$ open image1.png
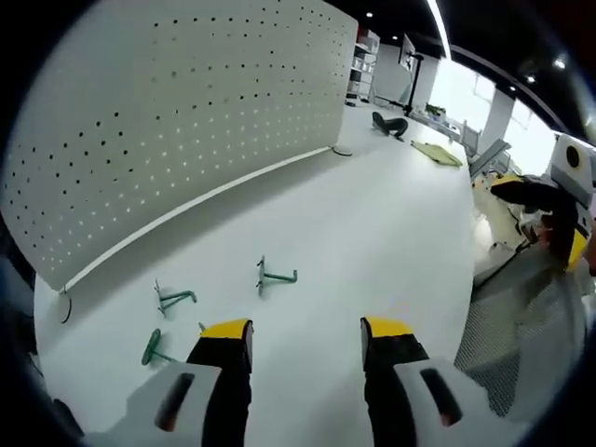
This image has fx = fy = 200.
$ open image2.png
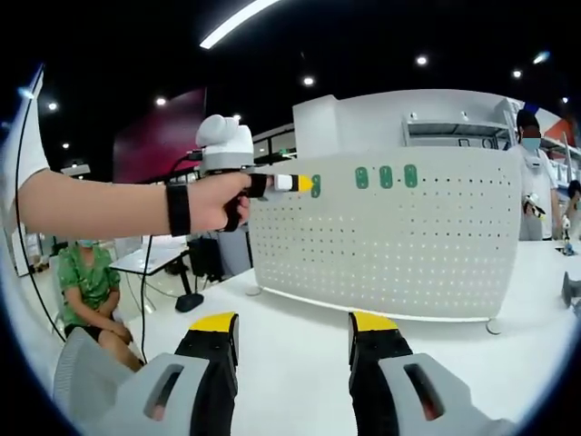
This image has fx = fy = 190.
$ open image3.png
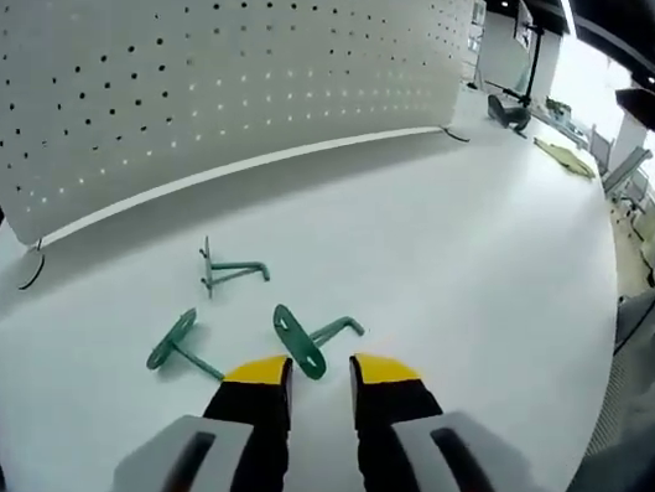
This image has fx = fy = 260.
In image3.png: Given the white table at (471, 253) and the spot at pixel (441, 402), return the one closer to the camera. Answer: The spot at pixel (441, 402).
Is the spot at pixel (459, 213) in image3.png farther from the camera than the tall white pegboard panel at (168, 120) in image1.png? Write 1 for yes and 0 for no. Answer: 1
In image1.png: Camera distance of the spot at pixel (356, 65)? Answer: 3.011 m.
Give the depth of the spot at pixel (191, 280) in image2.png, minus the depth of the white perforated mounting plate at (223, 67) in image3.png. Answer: 2.267 m.
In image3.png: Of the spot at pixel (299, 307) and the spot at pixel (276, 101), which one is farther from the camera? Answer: The spot at pixel (276, 101).
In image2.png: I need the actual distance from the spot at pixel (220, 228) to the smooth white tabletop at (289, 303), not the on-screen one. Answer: 0.355 m.
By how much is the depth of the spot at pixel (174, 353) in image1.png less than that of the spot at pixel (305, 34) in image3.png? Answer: 0.070 m.
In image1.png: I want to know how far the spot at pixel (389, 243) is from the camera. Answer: 0.268 m.
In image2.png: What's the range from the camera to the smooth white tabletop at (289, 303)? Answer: 0.498 m.
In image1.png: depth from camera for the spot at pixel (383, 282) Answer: 0.220 m.
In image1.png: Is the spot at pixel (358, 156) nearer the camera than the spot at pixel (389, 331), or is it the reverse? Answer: The spot at pixel (389, 331).
